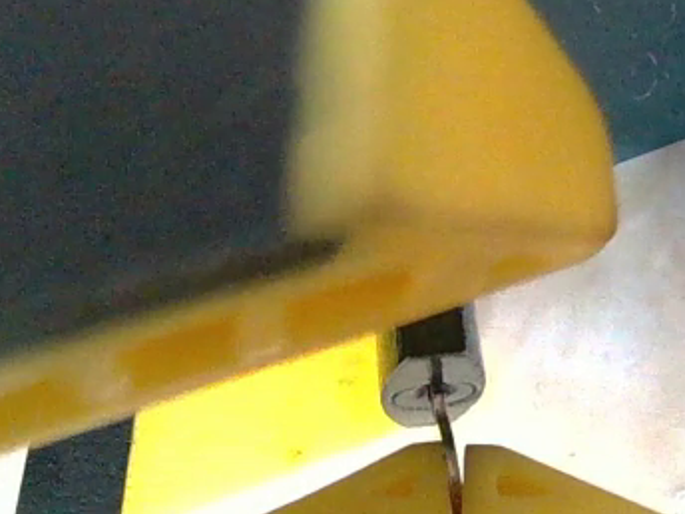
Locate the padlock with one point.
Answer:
(433, 373)

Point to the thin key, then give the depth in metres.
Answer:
(449, 453), 0.089 metres

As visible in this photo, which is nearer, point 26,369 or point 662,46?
point 26,369

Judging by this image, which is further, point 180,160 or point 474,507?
point 474,507

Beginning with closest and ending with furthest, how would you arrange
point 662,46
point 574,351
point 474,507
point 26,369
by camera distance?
point 26,369
point 474,507
point 662,46
point 574,351

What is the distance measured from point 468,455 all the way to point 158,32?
0.062 m

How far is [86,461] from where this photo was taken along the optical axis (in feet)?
0.460

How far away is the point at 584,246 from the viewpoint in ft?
0.193

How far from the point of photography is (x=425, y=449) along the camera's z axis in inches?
3.55

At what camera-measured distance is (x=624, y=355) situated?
124 millimetres

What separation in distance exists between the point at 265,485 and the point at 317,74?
110mm

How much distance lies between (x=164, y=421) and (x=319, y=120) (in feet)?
0.366

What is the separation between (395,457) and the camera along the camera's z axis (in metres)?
0.088

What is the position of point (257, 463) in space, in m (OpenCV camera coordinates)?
(-0.014, 0.035, 0.140)

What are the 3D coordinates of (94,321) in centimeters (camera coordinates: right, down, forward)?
(-1.1, 0.3, 3.8)

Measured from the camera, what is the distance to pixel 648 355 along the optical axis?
0.121 m

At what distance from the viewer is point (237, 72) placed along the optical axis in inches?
1.62

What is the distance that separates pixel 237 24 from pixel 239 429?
10.8 centimetres

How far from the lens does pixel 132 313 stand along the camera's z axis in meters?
0.038
